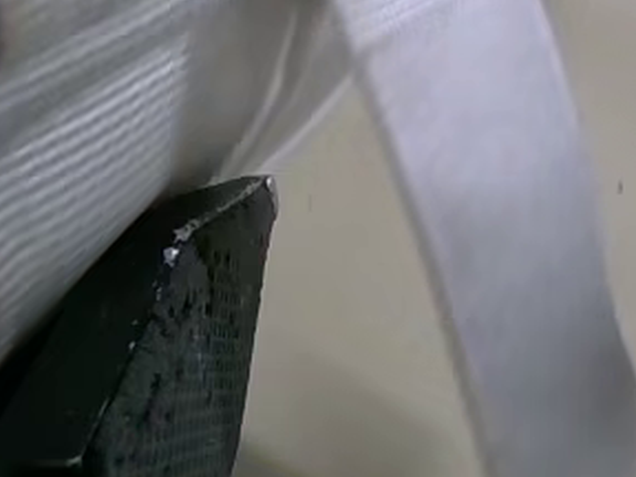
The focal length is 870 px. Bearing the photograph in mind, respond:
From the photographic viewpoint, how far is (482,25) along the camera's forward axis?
8.0 centimetres

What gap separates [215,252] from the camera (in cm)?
8.2

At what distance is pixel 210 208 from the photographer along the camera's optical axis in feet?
0.28

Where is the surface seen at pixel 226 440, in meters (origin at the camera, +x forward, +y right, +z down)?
(0.087, -0.008, 0.019)

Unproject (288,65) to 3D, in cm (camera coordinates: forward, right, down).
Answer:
(9.3, -0.3, -1.9)

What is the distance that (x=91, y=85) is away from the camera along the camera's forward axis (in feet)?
0.22

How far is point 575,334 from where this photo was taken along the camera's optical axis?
94 mm

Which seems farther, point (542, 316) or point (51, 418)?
point (542, 316)

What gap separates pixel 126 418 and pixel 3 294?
13 mm

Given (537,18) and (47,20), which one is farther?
(537,18)

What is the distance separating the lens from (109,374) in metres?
0.07

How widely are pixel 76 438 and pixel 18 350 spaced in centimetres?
1.3

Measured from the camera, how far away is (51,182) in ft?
0.22

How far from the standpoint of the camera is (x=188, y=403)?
7.6 cm

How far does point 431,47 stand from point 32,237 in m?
0.04

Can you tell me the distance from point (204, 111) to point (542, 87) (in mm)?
33

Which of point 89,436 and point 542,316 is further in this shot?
point 542,316

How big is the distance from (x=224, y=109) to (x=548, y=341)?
41 mm

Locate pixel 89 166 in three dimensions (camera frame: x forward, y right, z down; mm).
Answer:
(70, -17, -6)

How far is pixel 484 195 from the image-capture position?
8.2cm
